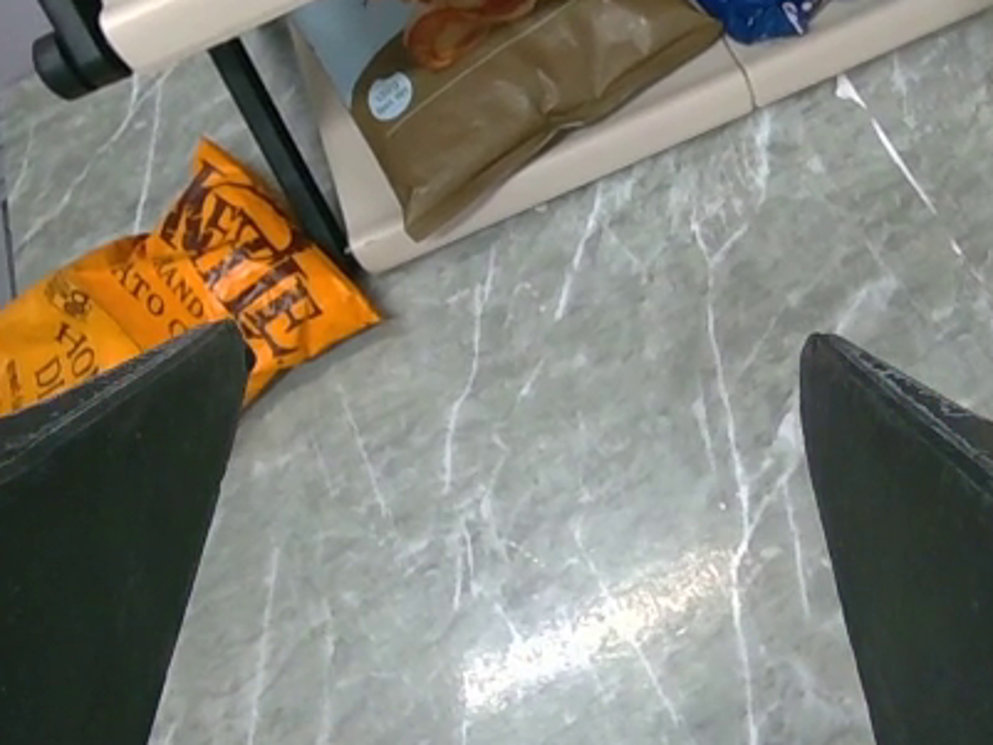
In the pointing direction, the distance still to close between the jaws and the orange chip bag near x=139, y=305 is 22 cm.
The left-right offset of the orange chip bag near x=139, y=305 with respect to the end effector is 22 cm left.
